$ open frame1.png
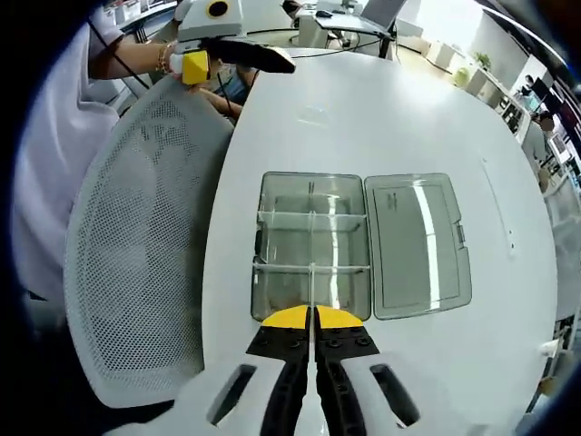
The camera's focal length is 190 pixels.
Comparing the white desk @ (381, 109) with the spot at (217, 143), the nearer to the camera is the spot at (217, 143).
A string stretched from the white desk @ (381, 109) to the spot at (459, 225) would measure 30.5 cm.
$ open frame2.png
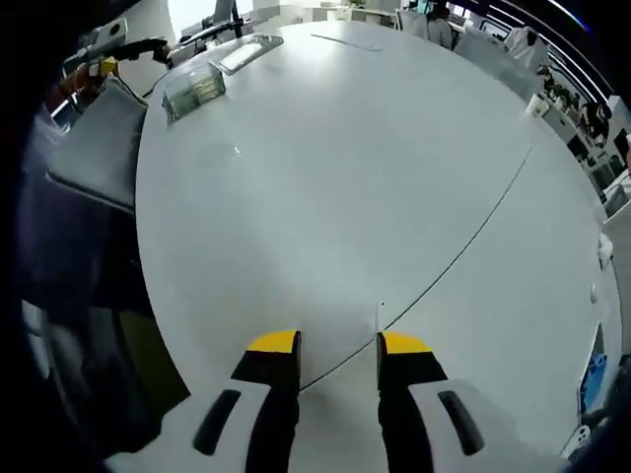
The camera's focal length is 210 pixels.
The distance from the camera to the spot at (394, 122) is 22.8 cm.
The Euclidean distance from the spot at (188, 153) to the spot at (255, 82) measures 19.8 cm.
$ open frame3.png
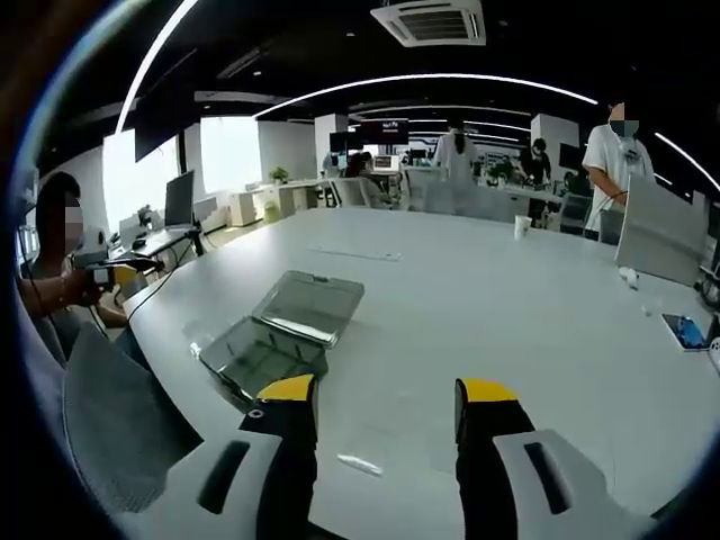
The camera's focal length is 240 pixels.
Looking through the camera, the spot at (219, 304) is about 46.0 cm away.
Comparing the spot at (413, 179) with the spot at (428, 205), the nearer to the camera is the spot at (428, 205).
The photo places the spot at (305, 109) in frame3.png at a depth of 475.2 cm.
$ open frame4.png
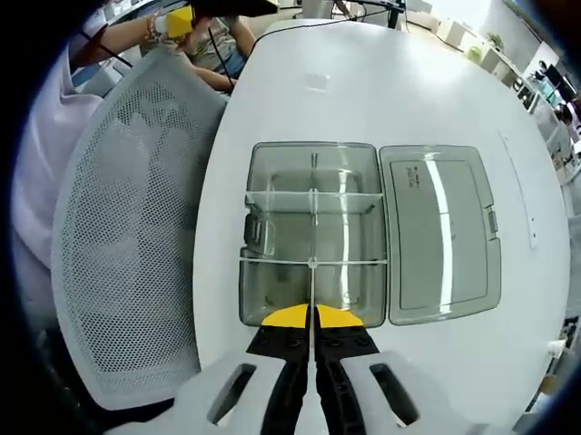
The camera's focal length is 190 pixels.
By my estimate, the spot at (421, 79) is 26.3 cm from the camera.
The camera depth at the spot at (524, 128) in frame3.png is 432.7 cm.
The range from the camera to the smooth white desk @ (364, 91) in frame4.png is 24.5 cm.
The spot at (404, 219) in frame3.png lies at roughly 104.8 cm from the camera.
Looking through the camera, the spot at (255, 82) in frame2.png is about 28.2 cm away.
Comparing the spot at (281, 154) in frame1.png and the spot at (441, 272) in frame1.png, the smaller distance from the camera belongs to the spot at (441, 272) in frame1.png.
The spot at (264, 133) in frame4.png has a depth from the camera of 22.7 cm.
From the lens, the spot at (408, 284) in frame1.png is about 17.5 cm away.
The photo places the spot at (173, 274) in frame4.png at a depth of 19.2 cm.
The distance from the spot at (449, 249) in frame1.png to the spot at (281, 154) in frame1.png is 26.6 cm.
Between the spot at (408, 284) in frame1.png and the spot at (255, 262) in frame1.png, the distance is 16.0 cm.
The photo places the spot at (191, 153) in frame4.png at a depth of 21.8 cm.
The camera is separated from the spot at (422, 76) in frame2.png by 31.5 cm.
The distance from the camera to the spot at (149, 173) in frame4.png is 16.9 cm.
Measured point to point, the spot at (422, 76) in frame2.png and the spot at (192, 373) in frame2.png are 59.9 cm apart.
